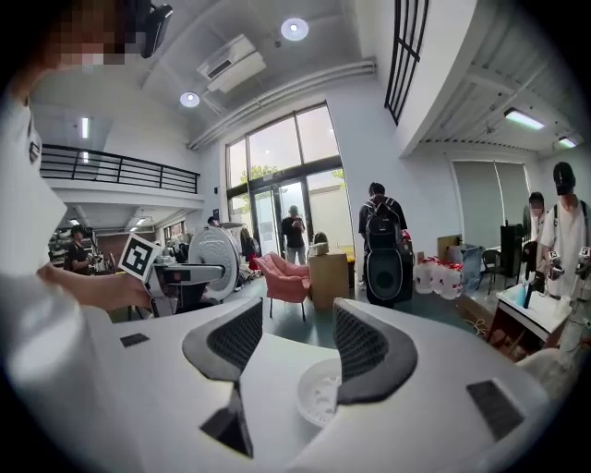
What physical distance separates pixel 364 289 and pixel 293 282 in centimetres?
143.8

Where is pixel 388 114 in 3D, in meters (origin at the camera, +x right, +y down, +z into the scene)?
(2.006, -2.555, 2.158)

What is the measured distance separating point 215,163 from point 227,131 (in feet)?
3.792

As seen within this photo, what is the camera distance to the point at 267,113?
3.209 meters

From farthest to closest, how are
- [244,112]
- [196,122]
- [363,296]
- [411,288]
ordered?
[196,122] > [244,112] > [363,296] > [411,288]

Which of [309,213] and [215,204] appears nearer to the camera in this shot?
[309,213]

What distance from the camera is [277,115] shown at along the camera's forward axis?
10.799ft

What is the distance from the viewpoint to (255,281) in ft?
11.329

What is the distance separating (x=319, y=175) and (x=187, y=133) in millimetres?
5023

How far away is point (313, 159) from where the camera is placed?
318.1 cm

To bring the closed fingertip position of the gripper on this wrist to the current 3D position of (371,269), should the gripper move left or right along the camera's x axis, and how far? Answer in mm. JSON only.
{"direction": "right", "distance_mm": 708}

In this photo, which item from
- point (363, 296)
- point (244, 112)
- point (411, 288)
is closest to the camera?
point (411, 288)

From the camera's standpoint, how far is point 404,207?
2.258 m

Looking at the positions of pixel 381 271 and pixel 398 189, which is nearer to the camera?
pixel 381 271

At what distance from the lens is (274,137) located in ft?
11.611

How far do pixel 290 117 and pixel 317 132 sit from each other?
3.317 feet

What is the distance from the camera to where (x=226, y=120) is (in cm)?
333.3

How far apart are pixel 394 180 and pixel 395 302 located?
85.53 inches

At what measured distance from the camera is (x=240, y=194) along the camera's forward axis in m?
3.952

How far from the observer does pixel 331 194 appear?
309.7 cm

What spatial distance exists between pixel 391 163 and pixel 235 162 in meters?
4.401

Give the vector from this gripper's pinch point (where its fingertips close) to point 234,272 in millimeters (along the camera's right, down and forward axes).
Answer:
(-189, 76, 308)

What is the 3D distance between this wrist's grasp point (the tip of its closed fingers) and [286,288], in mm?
1760

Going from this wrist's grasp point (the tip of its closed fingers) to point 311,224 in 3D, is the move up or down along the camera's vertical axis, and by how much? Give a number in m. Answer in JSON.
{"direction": "up", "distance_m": 0.232}

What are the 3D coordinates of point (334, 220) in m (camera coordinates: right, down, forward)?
(0.878, -0.256, 3.090)

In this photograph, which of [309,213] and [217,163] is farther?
[217,163]

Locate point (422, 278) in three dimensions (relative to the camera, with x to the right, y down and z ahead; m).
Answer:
(1.892, 0.702, 1.608)
